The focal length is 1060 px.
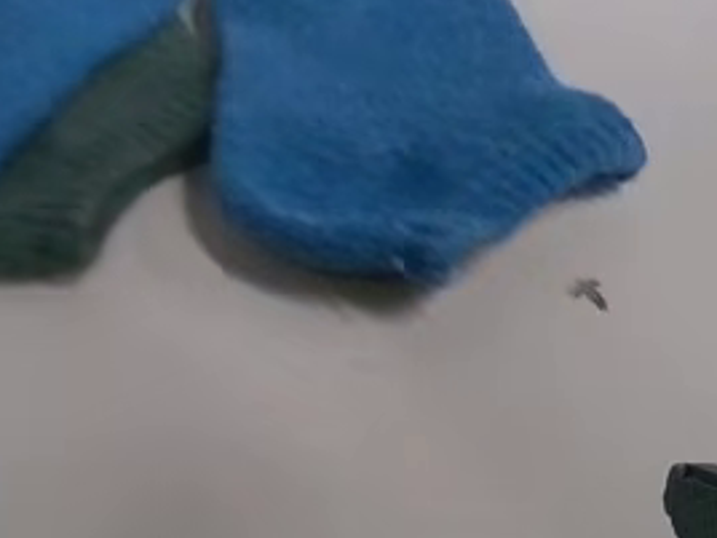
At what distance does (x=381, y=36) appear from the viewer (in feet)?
0.867

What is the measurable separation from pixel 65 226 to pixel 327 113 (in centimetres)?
6.3

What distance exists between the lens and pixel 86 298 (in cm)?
19.7

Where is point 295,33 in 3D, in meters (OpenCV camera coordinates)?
(-0.015, -0.055, 0.261)

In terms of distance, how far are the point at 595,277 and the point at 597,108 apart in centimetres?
4.3

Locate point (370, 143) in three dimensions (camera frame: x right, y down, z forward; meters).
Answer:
(0.002, -0.026, 0.229)

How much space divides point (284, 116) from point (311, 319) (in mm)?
56

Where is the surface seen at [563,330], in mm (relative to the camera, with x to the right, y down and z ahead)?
(38, 12, 202)

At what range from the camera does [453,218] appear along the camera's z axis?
213 millimetres

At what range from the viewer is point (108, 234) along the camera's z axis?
21.1 cm

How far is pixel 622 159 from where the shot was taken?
0.236m

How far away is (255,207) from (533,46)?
9.4 centimetres

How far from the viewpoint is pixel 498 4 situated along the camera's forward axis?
11.12 inches

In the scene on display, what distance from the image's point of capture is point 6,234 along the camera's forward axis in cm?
20.6

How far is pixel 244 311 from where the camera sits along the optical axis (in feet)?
0.651

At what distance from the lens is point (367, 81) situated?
0.813 feet
